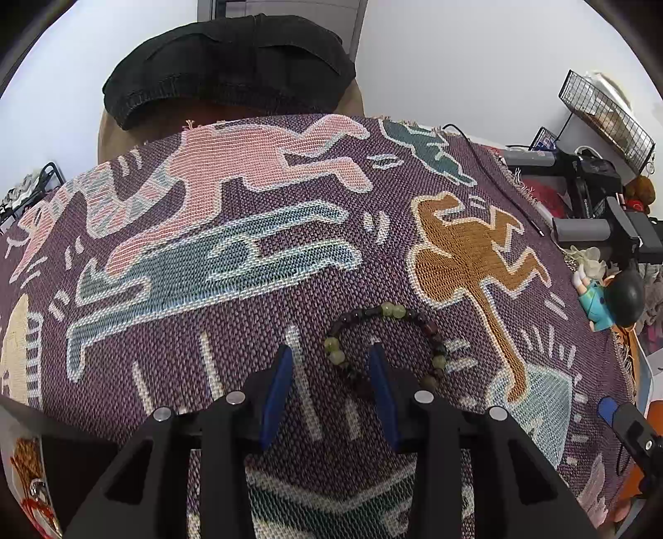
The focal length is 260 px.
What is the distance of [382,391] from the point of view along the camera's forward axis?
91 millimetres

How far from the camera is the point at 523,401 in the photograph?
0.423 ft

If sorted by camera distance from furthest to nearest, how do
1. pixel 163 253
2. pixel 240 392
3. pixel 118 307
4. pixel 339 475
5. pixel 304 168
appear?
pixel 304 168 > pixel 163 253 > pixel 118 307 > pixel 339 475 > pixel 240 392

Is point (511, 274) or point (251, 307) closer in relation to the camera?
point (251, 307)

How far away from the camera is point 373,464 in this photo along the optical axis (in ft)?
0.35

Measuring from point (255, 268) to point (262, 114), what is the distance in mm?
358

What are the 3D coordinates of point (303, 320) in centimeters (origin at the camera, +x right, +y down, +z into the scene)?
(-1.6, 2.1, 14.3)

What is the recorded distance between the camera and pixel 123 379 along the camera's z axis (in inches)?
4.11

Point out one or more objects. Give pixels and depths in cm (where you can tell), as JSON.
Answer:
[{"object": "bead bracelet", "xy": [388, 346]}, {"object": "woven blanket", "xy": [249, 307], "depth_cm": 14.2}]

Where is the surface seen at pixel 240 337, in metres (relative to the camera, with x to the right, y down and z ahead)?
(-0.050, 0.030, 0.132)

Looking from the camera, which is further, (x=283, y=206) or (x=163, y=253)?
(x=283, y=206)

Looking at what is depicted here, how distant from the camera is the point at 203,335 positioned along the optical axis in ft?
0.42

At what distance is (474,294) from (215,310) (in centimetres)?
17.8

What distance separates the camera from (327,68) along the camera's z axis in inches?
13.12

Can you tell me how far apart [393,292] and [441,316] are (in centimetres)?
3.7

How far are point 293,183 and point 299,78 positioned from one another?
0.974ft

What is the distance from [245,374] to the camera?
123mm

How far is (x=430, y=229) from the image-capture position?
0.20m
